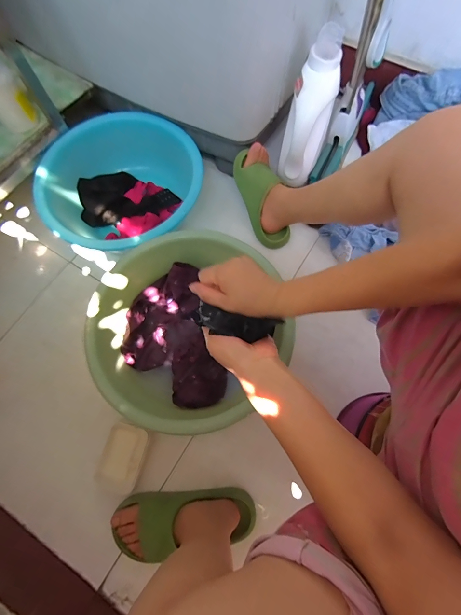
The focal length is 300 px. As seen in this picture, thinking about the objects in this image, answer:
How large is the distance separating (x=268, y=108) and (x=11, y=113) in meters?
0.572

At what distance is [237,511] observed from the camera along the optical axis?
0.540 metres

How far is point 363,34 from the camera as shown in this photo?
1.932 feet

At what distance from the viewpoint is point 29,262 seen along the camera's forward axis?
844mm

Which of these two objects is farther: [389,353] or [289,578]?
[389,353]

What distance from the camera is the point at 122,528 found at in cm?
54.7

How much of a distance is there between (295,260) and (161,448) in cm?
54.4

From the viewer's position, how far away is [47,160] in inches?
27.02

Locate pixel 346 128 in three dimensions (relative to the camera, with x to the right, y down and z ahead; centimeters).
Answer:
(28.3, -43.3, 71.9)

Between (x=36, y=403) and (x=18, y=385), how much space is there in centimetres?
6.0

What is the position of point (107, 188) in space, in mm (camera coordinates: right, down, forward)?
(-317, -307, 762)

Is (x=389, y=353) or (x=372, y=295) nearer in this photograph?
(x=372, y=295)

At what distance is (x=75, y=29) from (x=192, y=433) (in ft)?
2.755

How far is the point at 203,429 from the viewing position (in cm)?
50.0

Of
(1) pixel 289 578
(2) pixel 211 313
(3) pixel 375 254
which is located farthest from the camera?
(2) pixel 211 313

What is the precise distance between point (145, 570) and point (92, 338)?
0.461 m

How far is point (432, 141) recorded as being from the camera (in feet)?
1.302

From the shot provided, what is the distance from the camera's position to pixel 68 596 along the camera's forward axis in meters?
0.505

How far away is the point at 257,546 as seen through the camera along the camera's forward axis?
311mm

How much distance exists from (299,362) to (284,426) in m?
0.380

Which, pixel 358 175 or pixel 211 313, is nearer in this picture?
pixel 211 313

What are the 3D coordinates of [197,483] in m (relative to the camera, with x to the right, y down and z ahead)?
(-0.068, 0.369, 0.622)

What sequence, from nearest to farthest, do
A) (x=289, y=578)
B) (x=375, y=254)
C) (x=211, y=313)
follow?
(x=289, y=578)
(x=375, y=254)
(x=211, y=313)
